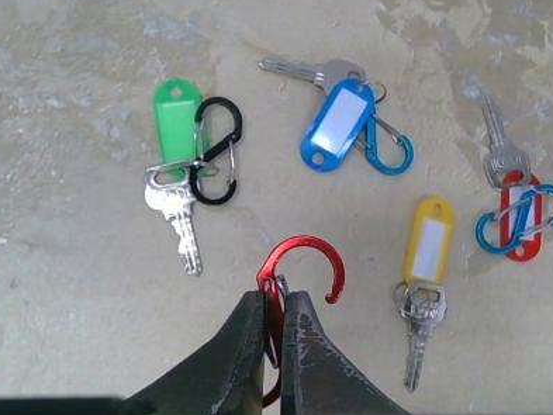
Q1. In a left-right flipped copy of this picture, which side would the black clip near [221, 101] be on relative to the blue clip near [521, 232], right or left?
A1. right

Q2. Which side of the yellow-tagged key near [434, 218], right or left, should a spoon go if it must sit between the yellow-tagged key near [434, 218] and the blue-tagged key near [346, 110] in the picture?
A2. left

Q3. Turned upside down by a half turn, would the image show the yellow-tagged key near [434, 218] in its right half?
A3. no

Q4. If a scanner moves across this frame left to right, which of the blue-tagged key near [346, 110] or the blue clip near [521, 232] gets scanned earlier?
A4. the blue-tagged key

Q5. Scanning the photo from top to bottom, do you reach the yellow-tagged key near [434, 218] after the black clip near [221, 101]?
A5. yes

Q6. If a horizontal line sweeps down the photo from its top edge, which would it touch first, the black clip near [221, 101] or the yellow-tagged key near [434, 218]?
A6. the black clip

